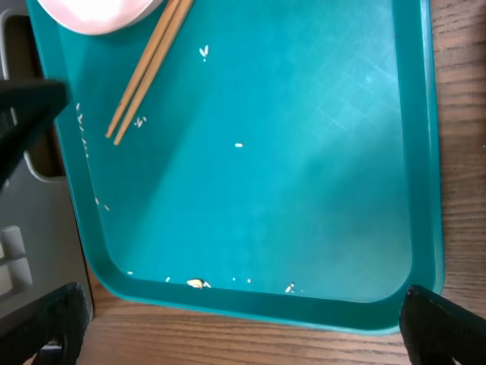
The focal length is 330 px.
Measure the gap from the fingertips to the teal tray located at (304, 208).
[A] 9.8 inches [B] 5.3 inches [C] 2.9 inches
B
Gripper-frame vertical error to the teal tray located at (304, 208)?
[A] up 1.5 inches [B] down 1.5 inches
B
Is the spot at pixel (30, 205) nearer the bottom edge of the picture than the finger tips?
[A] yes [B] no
B
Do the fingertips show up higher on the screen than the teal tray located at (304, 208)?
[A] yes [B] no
B
